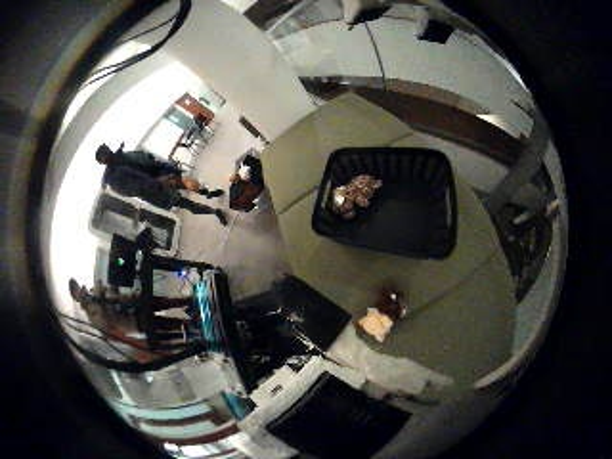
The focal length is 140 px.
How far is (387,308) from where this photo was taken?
304mm

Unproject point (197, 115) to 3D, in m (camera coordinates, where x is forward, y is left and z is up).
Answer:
(3.757, 4.047, 4.249)

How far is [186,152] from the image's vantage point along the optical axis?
4470 millimetres

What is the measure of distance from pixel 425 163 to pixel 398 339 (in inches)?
21.83

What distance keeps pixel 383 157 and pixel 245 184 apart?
1281 mm

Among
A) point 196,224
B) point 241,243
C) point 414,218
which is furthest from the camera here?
point 196,224

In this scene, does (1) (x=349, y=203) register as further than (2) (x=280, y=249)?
No

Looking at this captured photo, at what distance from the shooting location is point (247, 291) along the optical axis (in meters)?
1.286

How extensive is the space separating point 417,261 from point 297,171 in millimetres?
651

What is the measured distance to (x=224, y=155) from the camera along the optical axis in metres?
2.775

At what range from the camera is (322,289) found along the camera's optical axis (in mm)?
488

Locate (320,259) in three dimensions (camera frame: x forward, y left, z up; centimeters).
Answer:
(52.3, -6.4, -12.3)

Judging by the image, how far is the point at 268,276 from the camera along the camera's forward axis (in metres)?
1.225

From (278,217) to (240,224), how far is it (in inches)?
43.17

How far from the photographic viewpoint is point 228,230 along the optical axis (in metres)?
1.692

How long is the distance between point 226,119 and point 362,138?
6225 millimetres

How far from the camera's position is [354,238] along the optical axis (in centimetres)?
46.5

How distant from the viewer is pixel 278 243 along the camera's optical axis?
1.273 metres

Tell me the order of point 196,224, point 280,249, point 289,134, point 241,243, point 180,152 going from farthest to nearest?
1. point 180,152
2. point 196,224
3. point 241,243
4. point 280,249
5. point 289,134

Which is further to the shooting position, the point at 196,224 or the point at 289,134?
the point at 196,224

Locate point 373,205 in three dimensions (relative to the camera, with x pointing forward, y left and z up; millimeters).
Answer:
(470, -248, 72)

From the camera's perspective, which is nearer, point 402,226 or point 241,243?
point 402,226

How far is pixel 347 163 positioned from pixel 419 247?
375mm
